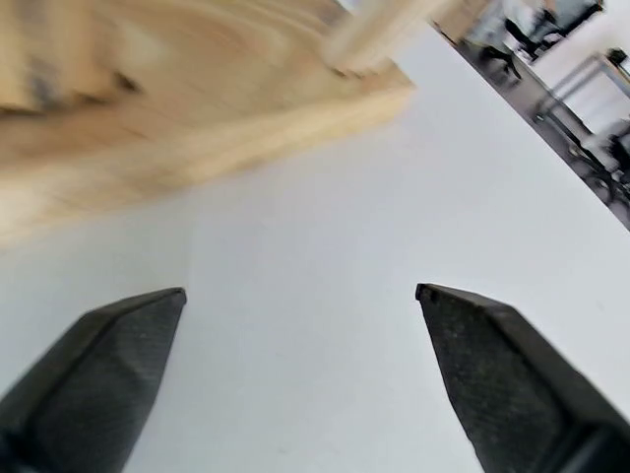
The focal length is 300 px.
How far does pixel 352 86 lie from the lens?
0.633 ft

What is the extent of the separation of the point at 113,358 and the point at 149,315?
15mm

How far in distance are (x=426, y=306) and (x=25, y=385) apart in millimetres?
100

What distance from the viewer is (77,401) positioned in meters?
0.055

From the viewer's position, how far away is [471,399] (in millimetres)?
71

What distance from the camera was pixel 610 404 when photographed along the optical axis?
0.157 feet

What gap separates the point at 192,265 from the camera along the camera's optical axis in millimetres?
114

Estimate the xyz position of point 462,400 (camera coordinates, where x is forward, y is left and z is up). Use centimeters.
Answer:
(7.5, -3.8, -3.4)

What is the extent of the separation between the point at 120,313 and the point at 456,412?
0.086m

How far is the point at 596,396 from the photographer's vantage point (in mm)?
50

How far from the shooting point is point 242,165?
0.149m

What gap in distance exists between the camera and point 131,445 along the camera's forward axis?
7.1 cm

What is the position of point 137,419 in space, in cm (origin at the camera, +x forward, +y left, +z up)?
(7.4, 4.3, -3.9)

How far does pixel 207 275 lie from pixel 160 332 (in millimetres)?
33

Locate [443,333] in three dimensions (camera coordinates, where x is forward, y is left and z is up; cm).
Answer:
(8.7, -3.9, -2.0)

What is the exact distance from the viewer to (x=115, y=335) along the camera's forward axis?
0.213 feet

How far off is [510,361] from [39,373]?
0.089 m
